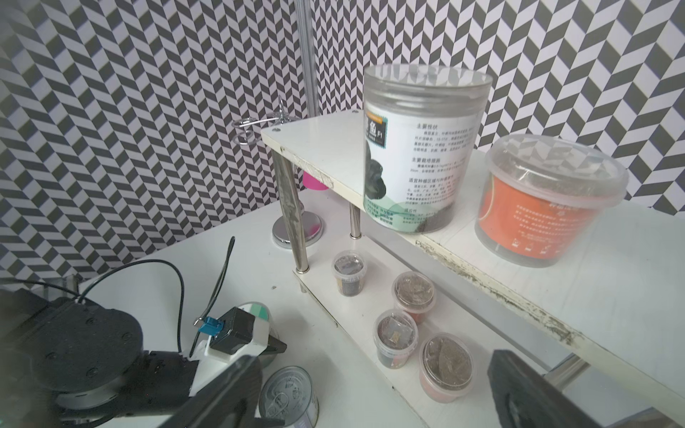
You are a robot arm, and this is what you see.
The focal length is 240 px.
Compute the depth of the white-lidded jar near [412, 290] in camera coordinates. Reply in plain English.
Somewhere near 432mm.
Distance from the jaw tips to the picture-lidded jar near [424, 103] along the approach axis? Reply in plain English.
89mm more.
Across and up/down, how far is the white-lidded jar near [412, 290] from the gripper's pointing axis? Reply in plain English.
It's 89mm to the right and 206mm down in the gripper's frame.
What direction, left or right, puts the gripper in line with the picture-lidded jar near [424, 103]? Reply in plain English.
The answer is right.
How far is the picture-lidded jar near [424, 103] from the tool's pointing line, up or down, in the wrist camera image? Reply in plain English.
It's 84mm up.
